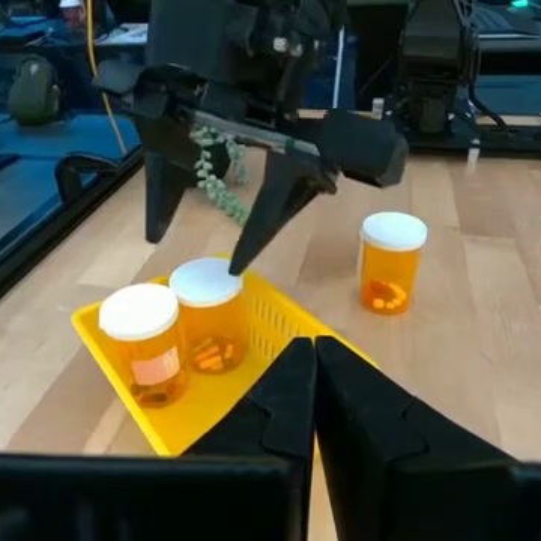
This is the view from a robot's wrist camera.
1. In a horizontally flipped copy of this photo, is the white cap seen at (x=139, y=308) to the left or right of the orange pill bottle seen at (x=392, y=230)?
right
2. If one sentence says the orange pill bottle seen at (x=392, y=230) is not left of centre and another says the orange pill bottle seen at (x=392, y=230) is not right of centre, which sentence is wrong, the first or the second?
the second
